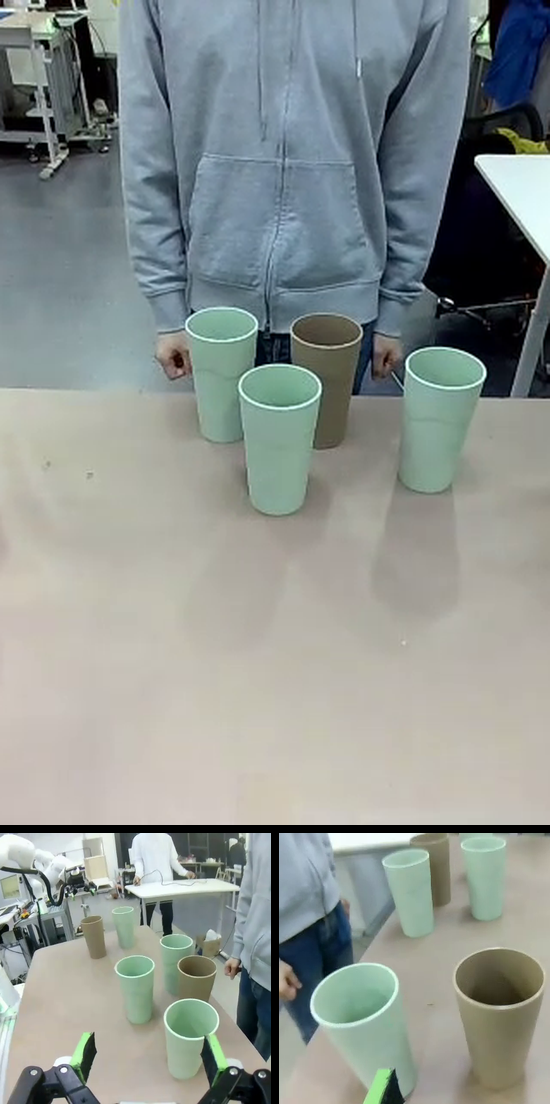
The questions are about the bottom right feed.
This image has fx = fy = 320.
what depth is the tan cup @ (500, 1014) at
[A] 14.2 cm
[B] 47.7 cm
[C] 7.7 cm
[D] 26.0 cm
[D] 26.0 cm
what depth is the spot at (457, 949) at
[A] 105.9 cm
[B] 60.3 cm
[B] 60.3 cm
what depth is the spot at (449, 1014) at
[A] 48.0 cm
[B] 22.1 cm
[A] 48.0 cm
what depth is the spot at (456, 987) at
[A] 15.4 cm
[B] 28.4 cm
[B] 28.4 cm
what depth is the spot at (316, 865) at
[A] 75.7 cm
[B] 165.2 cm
[A] 75.7 cm
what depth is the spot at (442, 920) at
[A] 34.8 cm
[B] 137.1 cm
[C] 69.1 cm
[C] 69.1 cm
